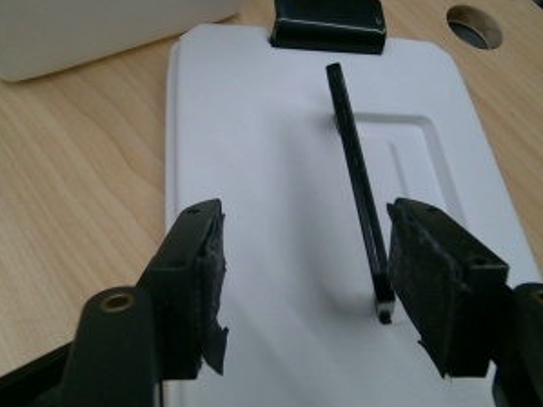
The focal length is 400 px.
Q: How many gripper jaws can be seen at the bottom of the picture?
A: There are two gripper jaws in view.
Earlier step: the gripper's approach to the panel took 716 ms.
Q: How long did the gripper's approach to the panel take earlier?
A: 716 ms
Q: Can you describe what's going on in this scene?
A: Two dark gripper jaws with ragged-edged pads reach over a flat, pale panel with rounded corners. A long thin bar lies or stands between them, and a dark clip-like piece sits at the panel's far edge. Everything rests on a wood-grain surface with a round hole in it.
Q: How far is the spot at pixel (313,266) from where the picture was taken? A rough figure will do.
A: 7 inches
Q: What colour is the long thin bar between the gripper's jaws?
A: Black or very dark
